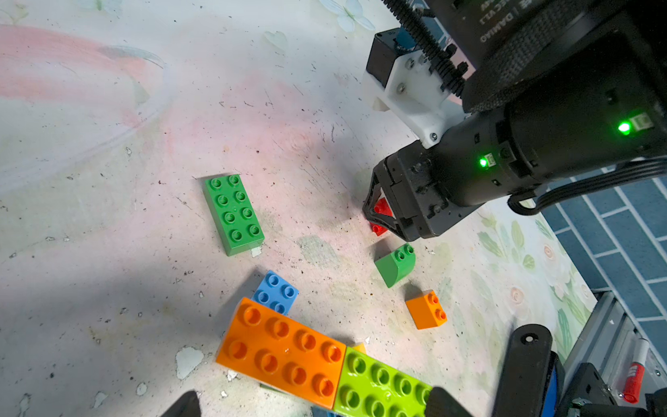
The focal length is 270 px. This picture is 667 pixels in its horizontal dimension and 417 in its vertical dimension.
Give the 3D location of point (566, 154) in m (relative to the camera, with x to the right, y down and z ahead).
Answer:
(0.106, -0.022, 0.136)

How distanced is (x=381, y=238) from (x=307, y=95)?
0.652 feet

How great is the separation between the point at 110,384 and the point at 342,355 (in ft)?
0.517

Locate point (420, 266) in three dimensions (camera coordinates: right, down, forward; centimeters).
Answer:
(10.5, 6.9, 33.5)

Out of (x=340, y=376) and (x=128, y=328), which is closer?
(x=340, y=376)

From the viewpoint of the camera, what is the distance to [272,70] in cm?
35.8

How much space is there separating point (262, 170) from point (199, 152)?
0.061m

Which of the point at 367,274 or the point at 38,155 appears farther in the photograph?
the point at 367,274

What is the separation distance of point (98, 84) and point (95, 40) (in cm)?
5.1

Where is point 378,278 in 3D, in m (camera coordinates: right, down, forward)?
(0.048, 0.074, 0.297)

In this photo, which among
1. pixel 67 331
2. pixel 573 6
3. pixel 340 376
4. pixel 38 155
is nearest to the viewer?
pixel 573 6

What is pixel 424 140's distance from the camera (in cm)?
21.0

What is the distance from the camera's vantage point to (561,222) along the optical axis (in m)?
0.579

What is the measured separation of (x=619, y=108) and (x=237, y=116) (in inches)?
11.39

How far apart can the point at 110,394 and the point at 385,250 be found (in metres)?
0.271

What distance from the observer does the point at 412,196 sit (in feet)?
0.656

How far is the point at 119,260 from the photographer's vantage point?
191mm

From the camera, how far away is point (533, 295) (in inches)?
16.69

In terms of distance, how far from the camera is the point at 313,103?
36.7 centimetres

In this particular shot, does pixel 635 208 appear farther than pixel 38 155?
Yes

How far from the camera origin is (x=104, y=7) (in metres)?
0.281

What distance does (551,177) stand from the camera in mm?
148

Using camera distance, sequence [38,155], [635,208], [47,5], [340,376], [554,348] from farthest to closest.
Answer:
[635,208] > [554,348] > [47,5] > [38,155] > [340,376]
